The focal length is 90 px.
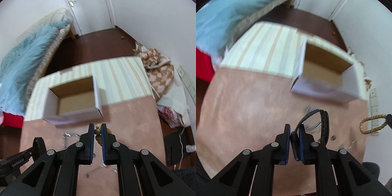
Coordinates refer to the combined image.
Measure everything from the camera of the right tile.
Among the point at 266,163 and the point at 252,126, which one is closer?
the point at 266,163

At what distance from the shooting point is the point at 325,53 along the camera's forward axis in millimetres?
255

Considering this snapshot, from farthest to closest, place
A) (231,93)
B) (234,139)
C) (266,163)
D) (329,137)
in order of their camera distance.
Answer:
(329,137) → (231,93) → (234,139) → (266,163)

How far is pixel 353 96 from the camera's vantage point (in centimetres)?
22.8

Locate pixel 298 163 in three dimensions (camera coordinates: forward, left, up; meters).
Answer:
(0.187, -0.012, -0.162)

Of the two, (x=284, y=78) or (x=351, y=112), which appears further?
(x=351, y=112)

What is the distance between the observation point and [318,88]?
0.745 feet

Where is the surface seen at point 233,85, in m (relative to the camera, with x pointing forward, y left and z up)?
(0.200, 0.156, 0.034)

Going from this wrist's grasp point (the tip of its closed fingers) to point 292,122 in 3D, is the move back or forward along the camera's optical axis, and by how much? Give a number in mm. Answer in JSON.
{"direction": "forward", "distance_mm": 87}

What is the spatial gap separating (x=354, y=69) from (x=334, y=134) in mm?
214

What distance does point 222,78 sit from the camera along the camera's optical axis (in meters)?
0.195

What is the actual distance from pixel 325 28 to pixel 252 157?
2.036 m

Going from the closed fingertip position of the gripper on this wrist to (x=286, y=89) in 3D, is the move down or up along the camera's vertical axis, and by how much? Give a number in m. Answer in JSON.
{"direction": "up", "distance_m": 0.063}

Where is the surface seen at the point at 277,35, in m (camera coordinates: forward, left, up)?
(0.295, 0.062, 0.244)

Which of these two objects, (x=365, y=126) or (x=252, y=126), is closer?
(x=252, y=126)

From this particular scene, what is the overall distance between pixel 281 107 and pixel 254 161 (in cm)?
16.4

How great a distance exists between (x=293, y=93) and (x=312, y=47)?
150mm

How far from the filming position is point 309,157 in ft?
0.204

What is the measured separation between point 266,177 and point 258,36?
37.9cm

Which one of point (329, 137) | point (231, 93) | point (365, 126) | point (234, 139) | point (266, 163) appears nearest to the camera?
point (266, 163)

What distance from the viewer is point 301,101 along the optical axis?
9.40 inches

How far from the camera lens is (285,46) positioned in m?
0.285

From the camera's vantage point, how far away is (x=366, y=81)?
661 millimetres

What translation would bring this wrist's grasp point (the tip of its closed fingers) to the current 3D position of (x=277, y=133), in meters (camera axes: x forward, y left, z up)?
(0.070, 0.037, -0.040)

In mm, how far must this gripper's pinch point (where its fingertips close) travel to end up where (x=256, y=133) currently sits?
108

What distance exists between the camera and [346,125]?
25.9 centimetres

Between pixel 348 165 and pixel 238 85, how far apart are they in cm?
25.4
